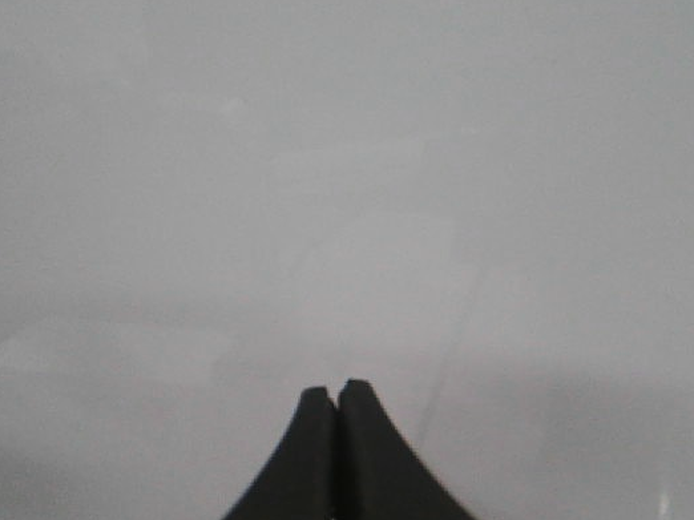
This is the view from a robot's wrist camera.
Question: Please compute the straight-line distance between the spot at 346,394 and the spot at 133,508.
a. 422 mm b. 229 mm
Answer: b

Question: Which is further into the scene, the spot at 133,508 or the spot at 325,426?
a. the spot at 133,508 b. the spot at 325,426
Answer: a

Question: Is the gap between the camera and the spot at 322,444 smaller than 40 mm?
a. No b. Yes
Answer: a

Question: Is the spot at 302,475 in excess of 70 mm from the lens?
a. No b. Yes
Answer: b

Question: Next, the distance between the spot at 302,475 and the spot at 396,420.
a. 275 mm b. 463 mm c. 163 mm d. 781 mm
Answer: c

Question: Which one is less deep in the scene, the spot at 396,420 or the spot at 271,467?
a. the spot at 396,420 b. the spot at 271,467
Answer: b

